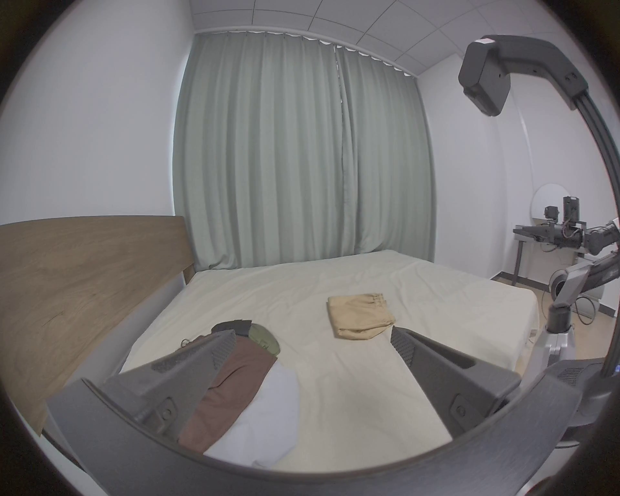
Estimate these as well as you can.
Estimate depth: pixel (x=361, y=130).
1445 millimeters

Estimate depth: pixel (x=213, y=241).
1252 millimeters

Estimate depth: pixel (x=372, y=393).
310 millimeters

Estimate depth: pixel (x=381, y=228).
1715 millimeters

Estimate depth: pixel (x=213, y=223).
1229 millimeters

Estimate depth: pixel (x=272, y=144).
1266 millimeters

